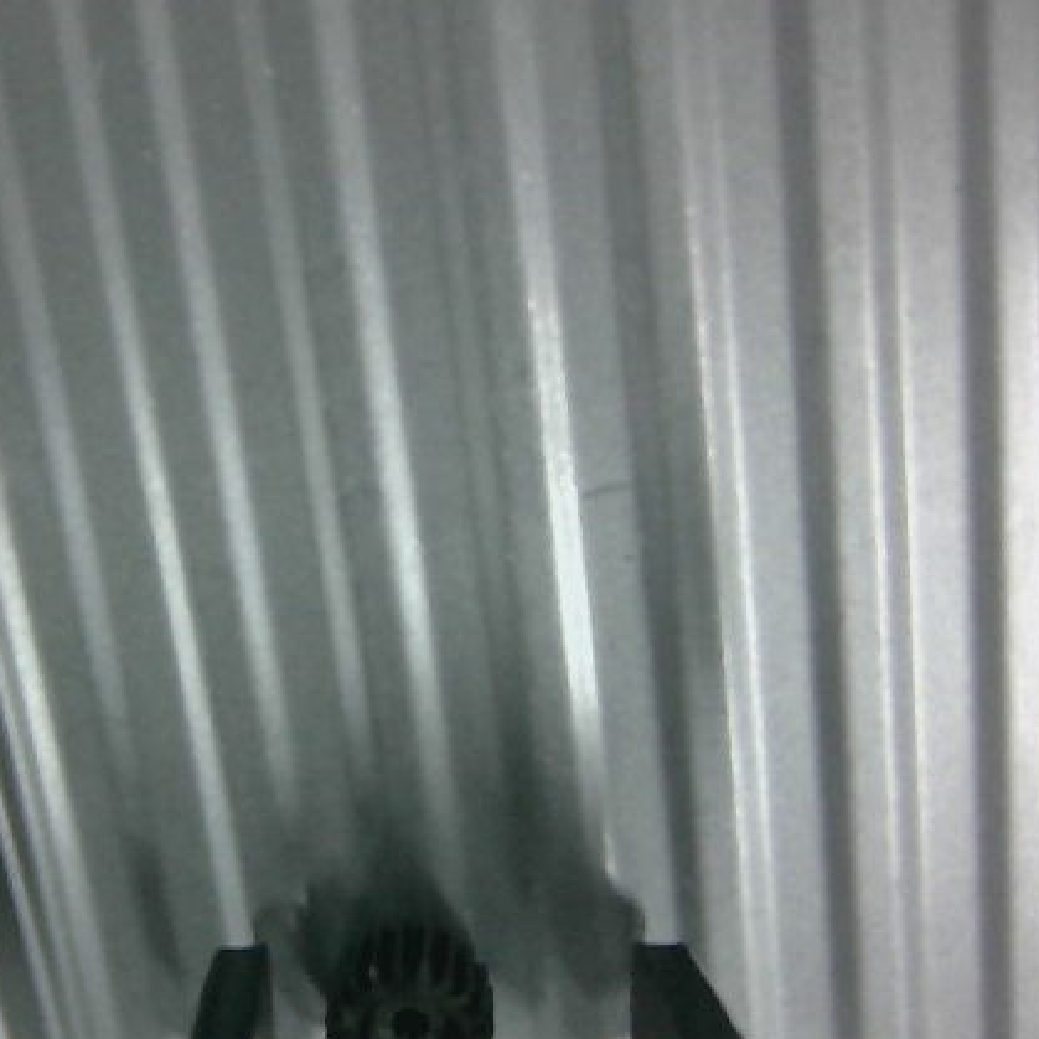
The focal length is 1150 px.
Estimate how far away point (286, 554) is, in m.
0.14
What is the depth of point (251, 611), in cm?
14.7
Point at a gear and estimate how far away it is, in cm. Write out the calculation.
Pixel: (412, 1003)
Endpoints: (328, 1019), (492, 1019)
Apparent size = 492 - 328 = 164 px
Actual size: about 2.1 cm
Distance = focal length * actual size / apparent size = 1150 * 2.1 / 164 = 14.7 cm
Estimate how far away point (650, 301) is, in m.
0.14
